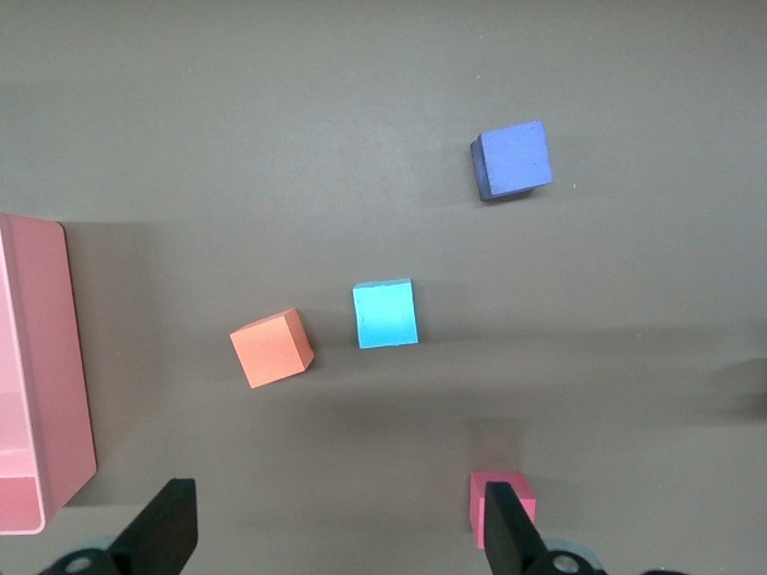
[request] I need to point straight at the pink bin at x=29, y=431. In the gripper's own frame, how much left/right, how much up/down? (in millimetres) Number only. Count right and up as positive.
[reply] (-320, -82)
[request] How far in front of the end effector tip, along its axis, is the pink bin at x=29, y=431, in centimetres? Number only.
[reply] 29.3
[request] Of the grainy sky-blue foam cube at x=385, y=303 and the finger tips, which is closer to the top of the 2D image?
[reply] the grainy sky-blue foam cube at x=385, y=303
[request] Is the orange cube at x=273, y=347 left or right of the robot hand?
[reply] left
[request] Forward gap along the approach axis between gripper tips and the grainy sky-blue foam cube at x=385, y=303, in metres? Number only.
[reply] 0.319
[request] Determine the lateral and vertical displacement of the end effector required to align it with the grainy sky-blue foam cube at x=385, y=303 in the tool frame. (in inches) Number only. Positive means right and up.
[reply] (0.8, 1.5)
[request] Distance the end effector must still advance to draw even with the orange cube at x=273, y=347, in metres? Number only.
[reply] 0.323
